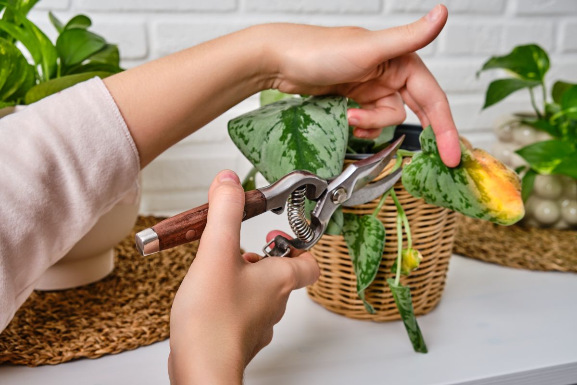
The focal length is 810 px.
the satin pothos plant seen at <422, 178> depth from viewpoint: 62.9 centimeters
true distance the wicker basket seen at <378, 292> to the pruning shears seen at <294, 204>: 15.1 centimeters
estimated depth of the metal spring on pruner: 58.7 centimeters
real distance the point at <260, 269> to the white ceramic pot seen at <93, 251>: 24.6 centimeters
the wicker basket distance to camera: 69.3 centimeters
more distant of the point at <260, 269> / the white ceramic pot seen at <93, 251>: The white ceramic pot seen at <93, 251>
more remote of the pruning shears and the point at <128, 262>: The point at <128, 262>
